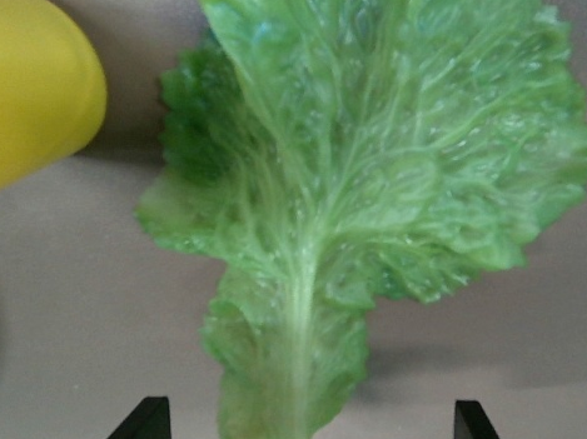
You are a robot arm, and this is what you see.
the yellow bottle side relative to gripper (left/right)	Left
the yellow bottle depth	11.0 cm
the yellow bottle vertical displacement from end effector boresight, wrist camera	Up 10.2 cm
